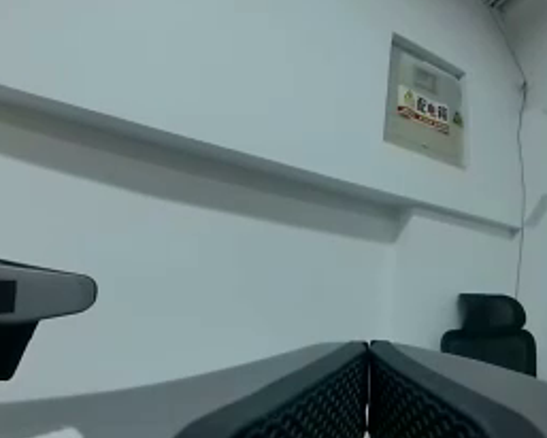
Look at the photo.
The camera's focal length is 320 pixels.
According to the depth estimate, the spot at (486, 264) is 117.5 cm from the camera.
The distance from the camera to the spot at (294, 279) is 108.2 cm.
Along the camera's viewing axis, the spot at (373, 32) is 113.3 cm out.
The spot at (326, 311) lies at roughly 109.3 cm from the camera.
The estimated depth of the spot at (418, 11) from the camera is 123.0 cm.
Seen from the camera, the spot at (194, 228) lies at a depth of 102.6 cm.
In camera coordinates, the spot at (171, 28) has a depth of 92.4 cm.
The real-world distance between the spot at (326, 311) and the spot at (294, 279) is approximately 16.1 cm.
